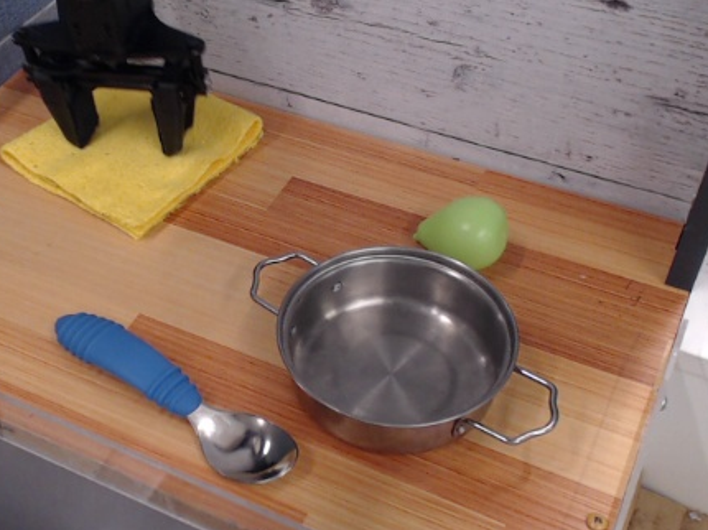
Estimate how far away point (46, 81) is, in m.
0.53
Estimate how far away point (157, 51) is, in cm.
49.7
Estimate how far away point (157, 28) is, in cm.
50.8
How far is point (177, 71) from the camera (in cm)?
50.7
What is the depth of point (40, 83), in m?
0.53
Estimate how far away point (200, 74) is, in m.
0.51
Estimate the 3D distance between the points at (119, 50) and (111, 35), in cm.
0.9
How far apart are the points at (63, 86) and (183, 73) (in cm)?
6.8
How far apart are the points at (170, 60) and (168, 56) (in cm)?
0.3
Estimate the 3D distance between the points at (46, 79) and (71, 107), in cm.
2.5
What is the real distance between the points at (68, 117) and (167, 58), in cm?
7.1
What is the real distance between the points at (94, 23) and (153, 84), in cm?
4.2
